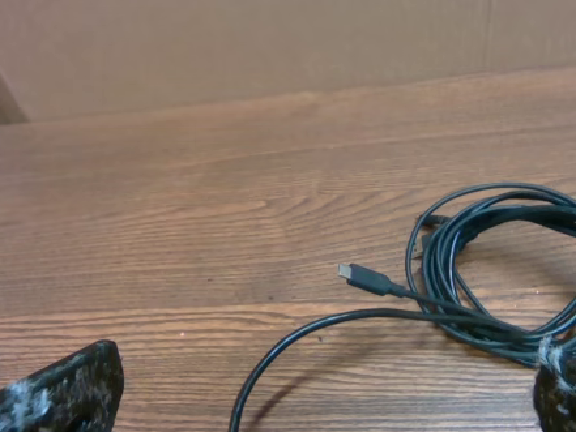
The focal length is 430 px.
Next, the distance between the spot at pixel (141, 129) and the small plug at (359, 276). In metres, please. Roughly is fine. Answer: 0.45
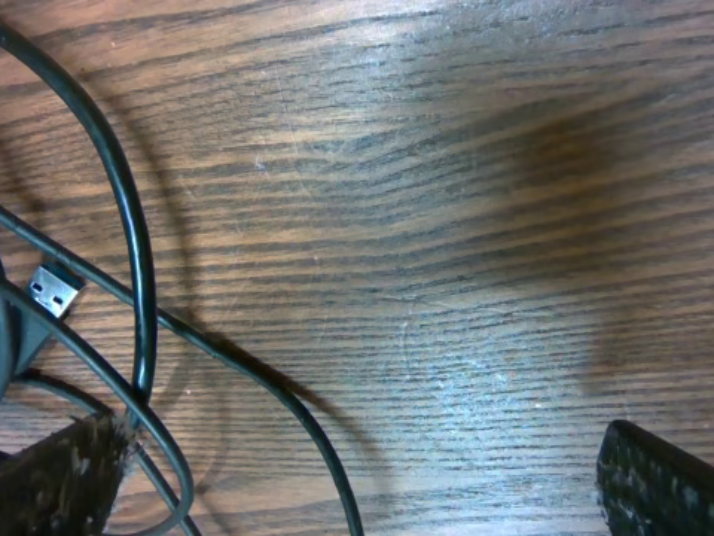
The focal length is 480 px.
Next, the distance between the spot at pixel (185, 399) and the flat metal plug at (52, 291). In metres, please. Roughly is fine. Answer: 0.05
